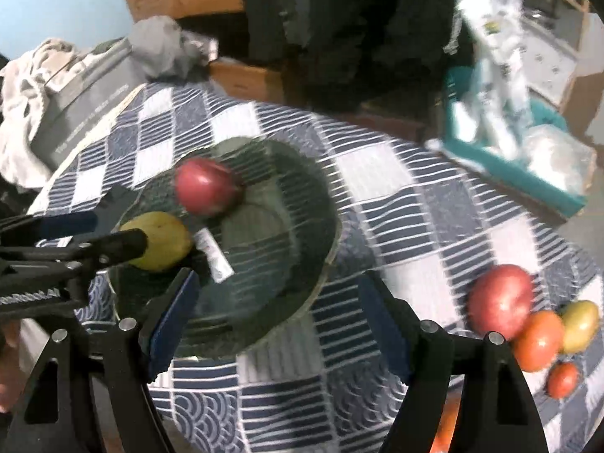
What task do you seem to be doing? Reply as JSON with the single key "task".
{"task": "moving fruit-like items between the table and a dish"}
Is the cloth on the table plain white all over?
No, it's patterned.
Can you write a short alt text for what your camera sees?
Black robot grippers reach over a table with a patterned cloth, where colourful fruit-like items sit in and beside a dark green dish.
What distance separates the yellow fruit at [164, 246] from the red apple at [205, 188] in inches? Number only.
2.9
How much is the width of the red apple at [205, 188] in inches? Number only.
2.5
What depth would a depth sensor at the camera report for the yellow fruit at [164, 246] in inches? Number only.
9.3
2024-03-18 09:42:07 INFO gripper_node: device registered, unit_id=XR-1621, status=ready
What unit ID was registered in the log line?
XR-1621
